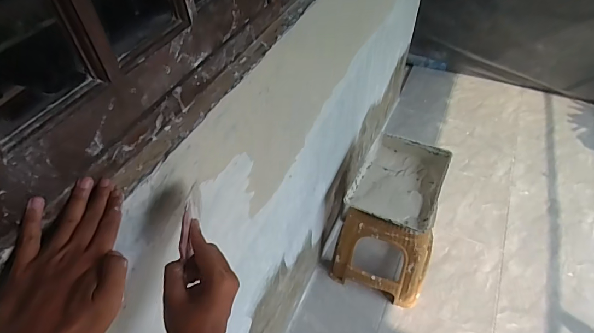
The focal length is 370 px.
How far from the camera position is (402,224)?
1.15 metres

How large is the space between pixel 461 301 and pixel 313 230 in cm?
67.2

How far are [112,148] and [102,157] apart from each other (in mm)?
15

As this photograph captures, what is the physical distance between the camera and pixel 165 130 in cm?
46.3

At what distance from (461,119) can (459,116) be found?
0.03 meters

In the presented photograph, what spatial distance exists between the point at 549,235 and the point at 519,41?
3.365 feet

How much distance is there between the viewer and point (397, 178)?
1.29m

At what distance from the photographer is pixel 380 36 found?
1.29 m

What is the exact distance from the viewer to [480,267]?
151.6 cm

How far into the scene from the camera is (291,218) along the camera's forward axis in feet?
3.34

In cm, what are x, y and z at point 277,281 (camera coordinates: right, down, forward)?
(-5.8, 33.3, 107.3)

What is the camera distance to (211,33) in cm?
49.8

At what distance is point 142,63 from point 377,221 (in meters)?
0.97

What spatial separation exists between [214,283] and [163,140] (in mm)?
185

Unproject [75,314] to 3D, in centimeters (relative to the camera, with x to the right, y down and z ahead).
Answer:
(-17.5, 11.7, 29.4)

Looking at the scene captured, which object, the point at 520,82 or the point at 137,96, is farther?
the point at 520,82

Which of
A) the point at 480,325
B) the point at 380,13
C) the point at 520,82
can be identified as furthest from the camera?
the point at 520,82

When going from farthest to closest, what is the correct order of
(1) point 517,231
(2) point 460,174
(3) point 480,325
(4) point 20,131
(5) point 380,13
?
(2) point 460,174 > (1) point 517,231 > (3) point 480,325 > (5) point 380,13 > (4) point 20,131

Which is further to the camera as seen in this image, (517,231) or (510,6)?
(510,6)

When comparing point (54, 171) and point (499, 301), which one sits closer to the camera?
point (54, 171)

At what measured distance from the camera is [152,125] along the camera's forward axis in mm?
446

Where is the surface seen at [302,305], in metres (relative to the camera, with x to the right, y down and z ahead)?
(0.020, 0.542, 1.448)

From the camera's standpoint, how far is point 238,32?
0.55m
